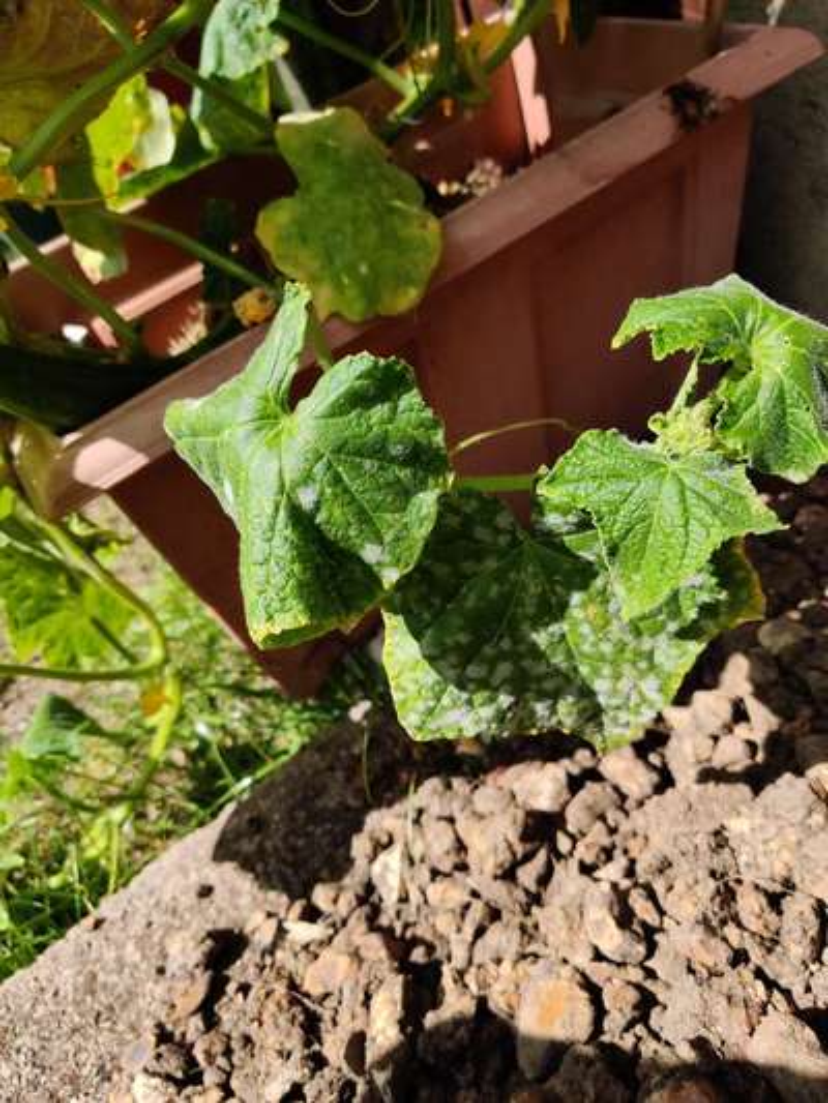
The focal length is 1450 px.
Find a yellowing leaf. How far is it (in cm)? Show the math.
Pixel: (348, 220)
Opposite edges: (303, 114), (390, 313)
Size in pixels = √((390 - 303)² + (313 - 114)²) = 217 px
Real size ≈ 11.1 cm
Depth = focal length · real size / size in pixels = 1450 · 11.1 / 217 = 74.2 cm
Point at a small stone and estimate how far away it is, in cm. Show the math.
Pixel: (551, 1019)
Opposite edges: (530, 1079), (564, 975)
Size in pixels = √((564 - 530)² + (1079 - 975)²) = 109 px
Real size ≈ 5.1 cm
Depth = focal length · real size / size in pixels = 1450 · 5.1 / 109 = 67.8 cm
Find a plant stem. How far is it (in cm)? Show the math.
Pixel: (189, 247)
Opposite edges: (102, 212), (265, 284)
Size in pixels = √((265 - 102)² + (284 - 212)²) = 178 px
Real size ≈ 9.5 cm
Depth = focal length · real size / size in pixels = 1450 · 9.5 / 178 = 77.4 cm
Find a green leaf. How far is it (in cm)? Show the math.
Pixel: (315, 481)
Opposite edges: (290, 286), (336, 625)
Size in pixels = √((336 - 290)² + (625 - 286)²) = 342 px
Real size ≈ 14.4 cm
Depth = focal length · real size / size in pixels = 1450 · 14.4 / 342 = 61.1 cm
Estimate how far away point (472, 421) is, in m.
0.819
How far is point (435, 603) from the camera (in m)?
0.668
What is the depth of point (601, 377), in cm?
85.9
